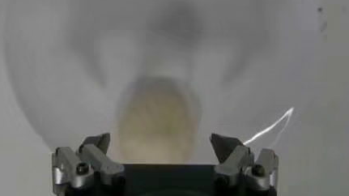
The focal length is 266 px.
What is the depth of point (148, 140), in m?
0.28
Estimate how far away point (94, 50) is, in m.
0.28
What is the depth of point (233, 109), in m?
0.29
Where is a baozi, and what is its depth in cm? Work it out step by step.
Location: (158, 119)
Edge pixels: (119, 120), (193, 120)
Size in the image = 193 - 119 = 74 px
Actual size ≈ 8.0 cm
Depth = focal length × actual size / size in the image = 266 × 8.0 / 74 = 28.8 cm
